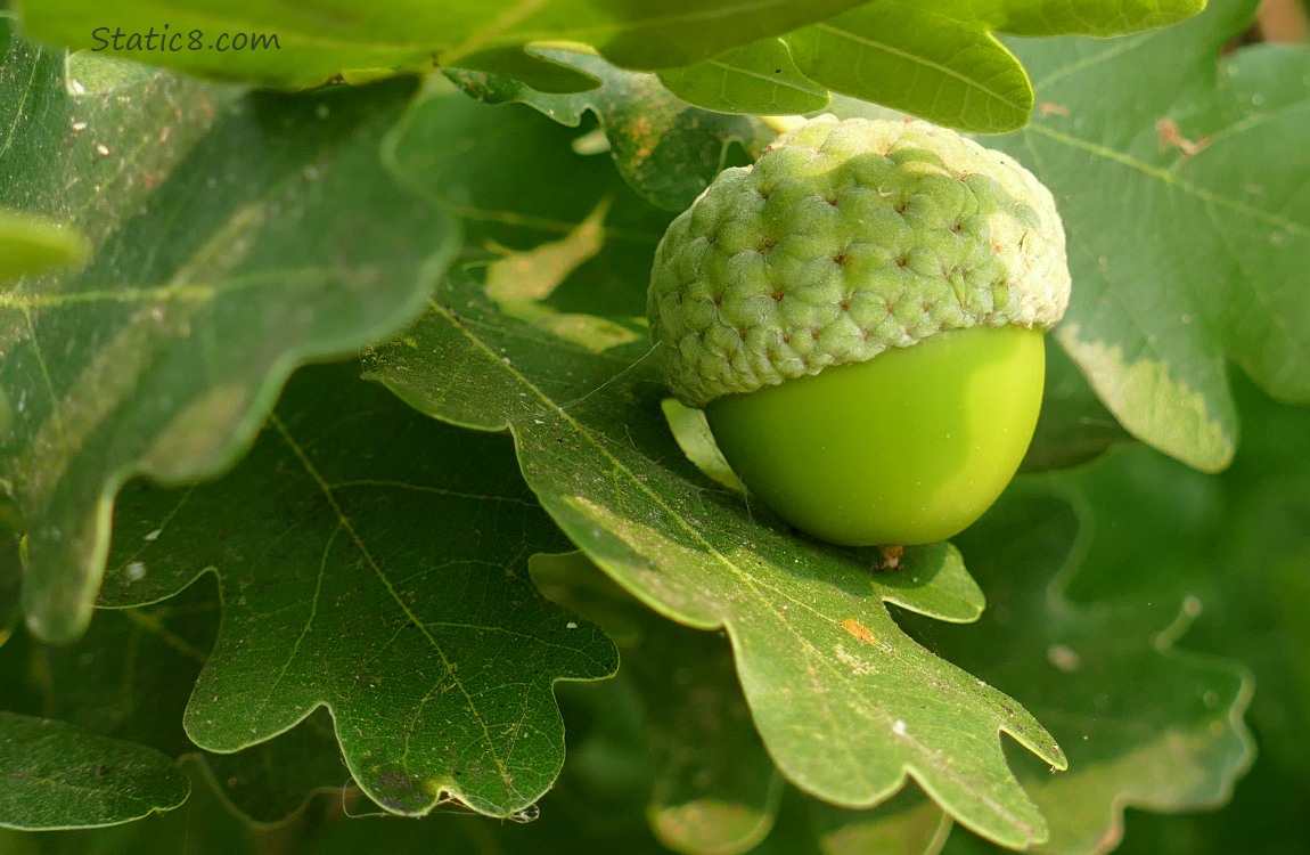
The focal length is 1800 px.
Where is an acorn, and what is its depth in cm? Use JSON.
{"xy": [864, 325], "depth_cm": 9.1}
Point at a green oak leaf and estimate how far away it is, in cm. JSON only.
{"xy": [373, 599], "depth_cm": 9.6}
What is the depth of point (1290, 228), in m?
0.119
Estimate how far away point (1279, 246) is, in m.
0.119
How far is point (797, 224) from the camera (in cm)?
9.2
